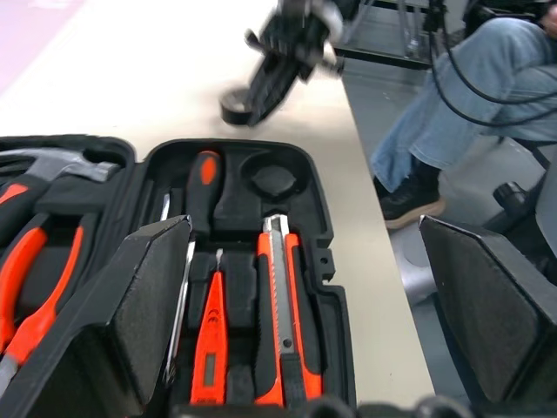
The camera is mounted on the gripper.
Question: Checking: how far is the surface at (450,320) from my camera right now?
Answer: about 8.6 cm

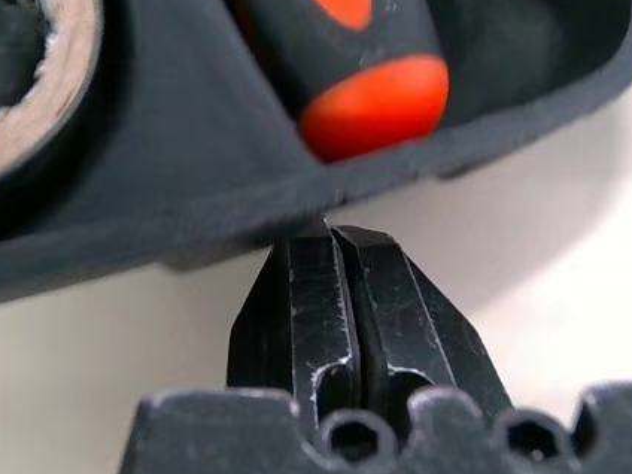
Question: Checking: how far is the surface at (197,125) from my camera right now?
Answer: about 7.9 cm

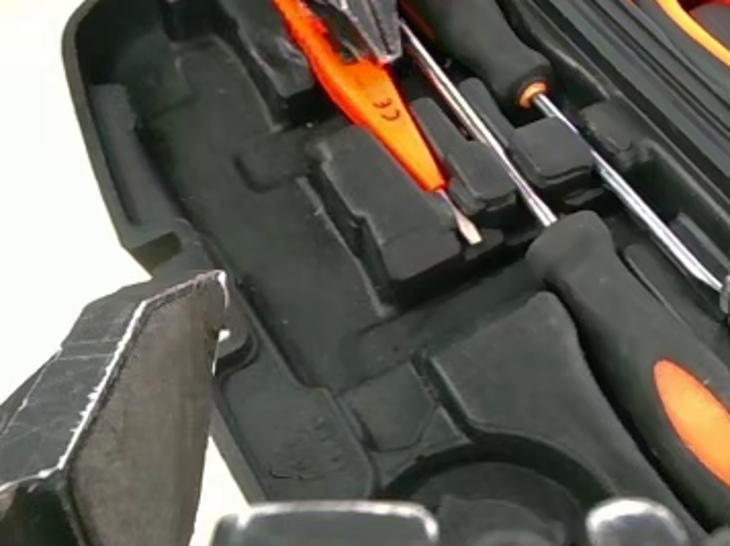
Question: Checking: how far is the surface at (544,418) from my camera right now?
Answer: about 17.7 cm

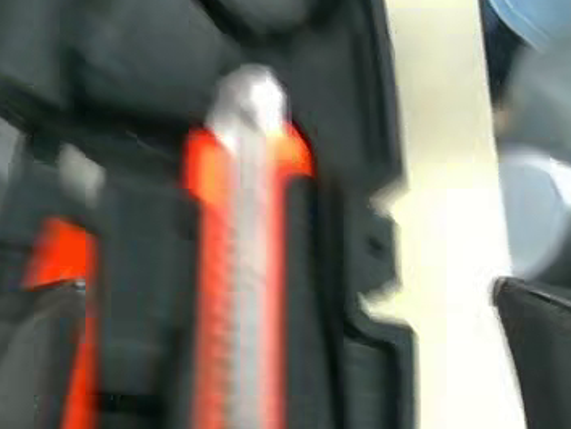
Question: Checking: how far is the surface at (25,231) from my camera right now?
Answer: about 13.3 cm

